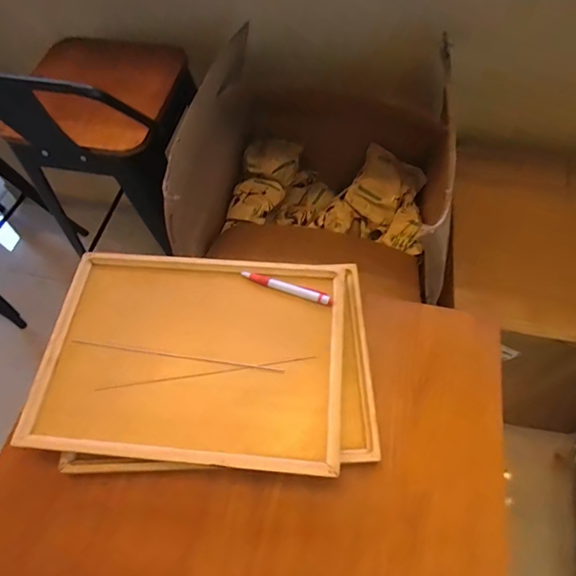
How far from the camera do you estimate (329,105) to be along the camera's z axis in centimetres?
101.2

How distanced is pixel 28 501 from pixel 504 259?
87.8 cm

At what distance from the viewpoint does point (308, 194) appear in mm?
1142

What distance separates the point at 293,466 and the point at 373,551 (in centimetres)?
12.9

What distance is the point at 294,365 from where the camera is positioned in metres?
0.52

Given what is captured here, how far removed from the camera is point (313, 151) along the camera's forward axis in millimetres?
1071

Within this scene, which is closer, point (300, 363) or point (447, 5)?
point (300, 363)

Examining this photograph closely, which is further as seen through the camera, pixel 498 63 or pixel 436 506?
pixel 498 63

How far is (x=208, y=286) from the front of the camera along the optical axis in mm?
582

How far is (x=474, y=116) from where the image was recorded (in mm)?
1131

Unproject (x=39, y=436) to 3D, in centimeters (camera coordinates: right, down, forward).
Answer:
(-28.6, 17.1, 47.3)

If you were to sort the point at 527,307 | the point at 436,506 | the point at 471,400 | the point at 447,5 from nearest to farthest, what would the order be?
the point at 436,506 → the point at 471,400 → the point at 527,307 → the point at 447,5

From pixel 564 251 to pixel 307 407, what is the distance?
0.68 metres

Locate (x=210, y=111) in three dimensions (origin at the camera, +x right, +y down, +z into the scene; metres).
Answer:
(-0.149, -0.340, 0.793)

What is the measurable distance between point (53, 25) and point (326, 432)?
1.18 metres

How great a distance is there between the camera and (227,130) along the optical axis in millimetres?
885

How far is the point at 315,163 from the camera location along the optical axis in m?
1.09

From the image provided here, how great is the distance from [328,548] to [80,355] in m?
0.37

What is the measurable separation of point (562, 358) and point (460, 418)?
0.60m

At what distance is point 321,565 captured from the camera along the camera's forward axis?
446 millimetres

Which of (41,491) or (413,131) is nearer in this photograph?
(41,491)

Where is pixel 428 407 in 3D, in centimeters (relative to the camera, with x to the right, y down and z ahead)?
(17.2, 14.6, 50.2)

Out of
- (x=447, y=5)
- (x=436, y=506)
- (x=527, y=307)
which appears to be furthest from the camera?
(x=447, y=5)
